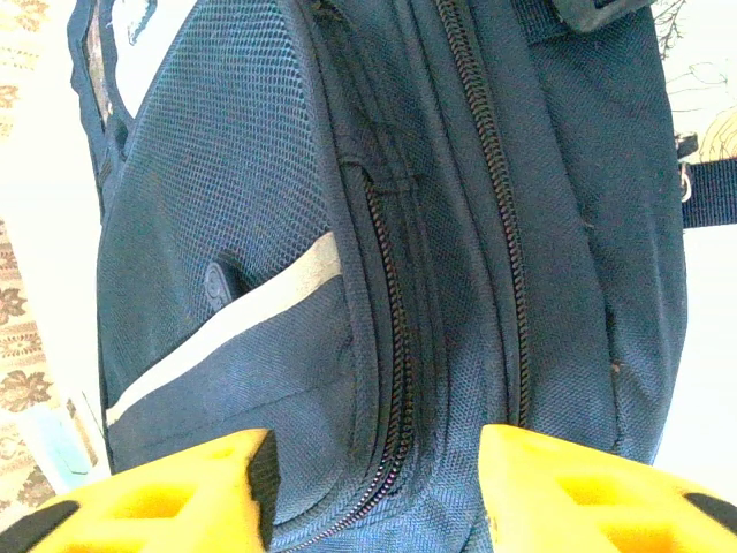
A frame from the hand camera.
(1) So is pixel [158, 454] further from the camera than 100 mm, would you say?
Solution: yes
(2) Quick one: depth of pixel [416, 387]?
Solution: It's roughly 10.8 cm from the lens.
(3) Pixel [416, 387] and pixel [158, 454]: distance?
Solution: Just about 11.5 cm.
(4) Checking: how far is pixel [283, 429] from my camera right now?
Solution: Approximately 11.5 cm.
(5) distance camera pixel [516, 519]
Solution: The depth is 7.3 cm.
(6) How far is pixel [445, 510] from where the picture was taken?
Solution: I'd estimate 12.1 cm.
